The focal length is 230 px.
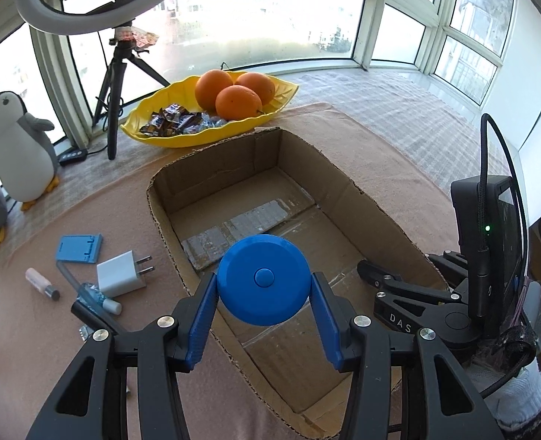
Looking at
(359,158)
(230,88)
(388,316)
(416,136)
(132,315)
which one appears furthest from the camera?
(416,136)

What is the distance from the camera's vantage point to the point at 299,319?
0.612ft

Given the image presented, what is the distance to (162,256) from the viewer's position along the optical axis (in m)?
0.216

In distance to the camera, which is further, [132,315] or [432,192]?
[432,192]

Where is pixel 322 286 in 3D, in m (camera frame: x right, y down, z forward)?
(0.024, 0.031, 0.103)

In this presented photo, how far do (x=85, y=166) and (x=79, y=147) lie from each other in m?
0.073

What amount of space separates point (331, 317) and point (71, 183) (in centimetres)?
40.7

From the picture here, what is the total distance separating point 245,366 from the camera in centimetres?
12.9

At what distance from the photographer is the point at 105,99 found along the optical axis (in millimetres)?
284

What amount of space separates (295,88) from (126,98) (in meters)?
0.343

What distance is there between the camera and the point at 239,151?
0.805ft

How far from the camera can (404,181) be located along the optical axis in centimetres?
31.0

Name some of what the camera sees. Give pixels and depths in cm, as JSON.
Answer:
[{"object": "pink mat", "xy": [374, 157], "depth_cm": 33.5}, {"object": "cardboard box", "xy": [376, 209], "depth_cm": 19.5}, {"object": "blue round case", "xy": [264, 280], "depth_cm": 10.7}]

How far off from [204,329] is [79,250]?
23.2cm

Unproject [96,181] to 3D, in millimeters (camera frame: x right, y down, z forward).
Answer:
(-263, -58, 271)

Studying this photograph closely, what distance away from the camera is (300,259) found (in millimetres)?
114

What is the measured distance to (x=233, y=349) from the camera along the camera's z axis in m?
0.133

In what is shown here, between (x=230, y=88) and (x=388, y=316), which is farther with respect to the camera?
(x=230, y=88)
